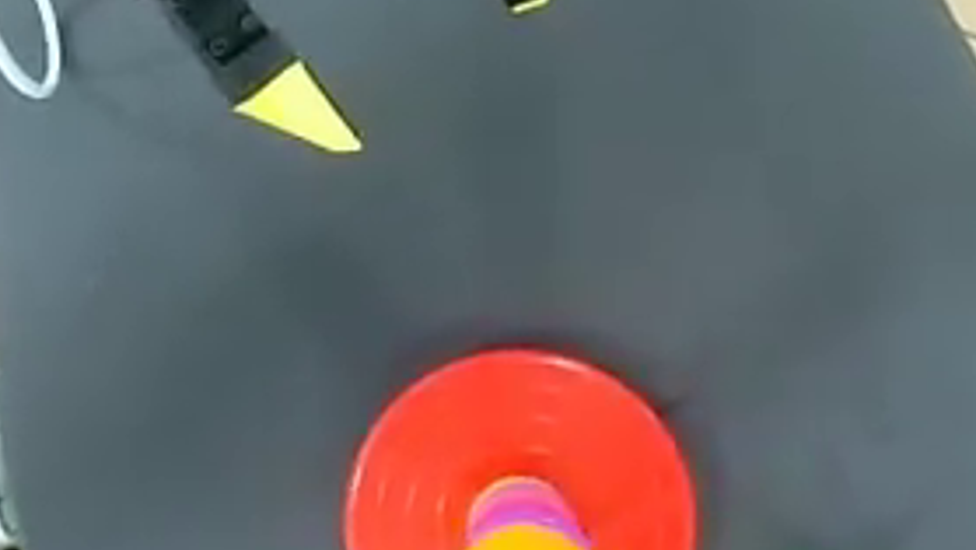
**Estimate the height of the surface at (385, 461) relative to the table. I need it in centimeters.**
2.0 centimeters.

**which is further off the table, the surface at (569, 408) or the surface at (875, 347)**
The surface at (569, 408).

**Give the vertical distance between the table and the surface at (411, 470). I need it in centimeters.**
2.1 centimeters.

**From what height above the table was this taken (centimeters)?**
36.8 centimeters.

